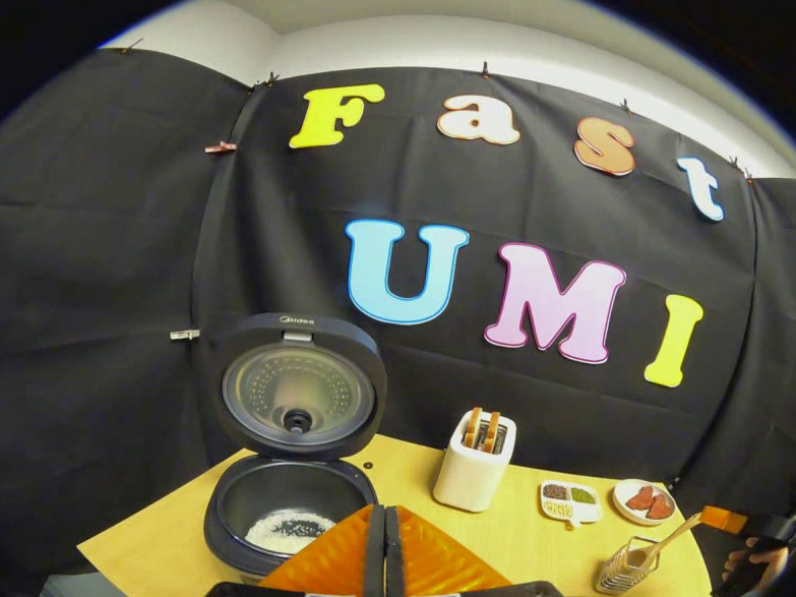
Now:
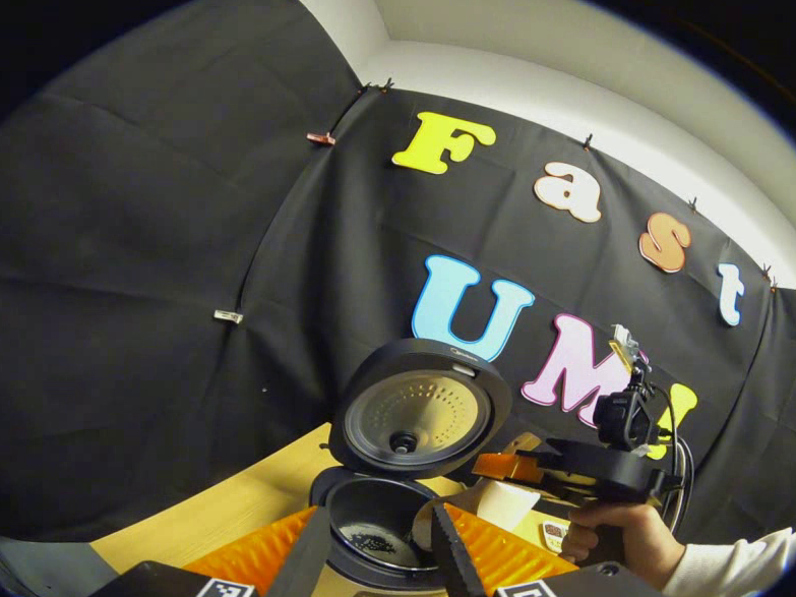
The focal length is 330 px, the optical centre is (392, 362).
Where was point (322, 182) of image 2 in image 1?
[234, 186]
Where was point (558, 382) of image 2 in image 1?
[524, 319]
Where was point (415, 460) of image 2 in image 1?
[323, 437]
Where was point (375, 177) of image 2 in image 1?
[280, 166]
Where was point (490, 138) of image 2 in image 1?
[379, 94]
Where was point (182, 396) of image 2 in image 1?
[167, 415]
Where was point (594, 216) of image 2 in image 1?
[512, 136]
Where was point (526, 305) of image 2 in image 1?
[462, 245]
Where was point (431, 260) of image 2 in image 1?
[351, 227]
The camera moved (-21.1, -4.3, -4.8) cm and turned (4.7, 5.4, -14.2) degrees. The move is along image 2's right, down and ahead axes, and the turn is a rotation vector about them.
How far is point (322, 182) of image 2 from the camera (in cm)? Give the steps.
Same point in image 1: (234, 186)
Lens distortion: too large to triangulate
Depth by eye ≈ 93.4 cm
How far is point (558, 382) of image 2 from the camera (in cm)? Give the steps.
Same point in image 1: (524, 319)
Lens distortion: too large to triangulate
Depth by eye ≈ 87.6 cm
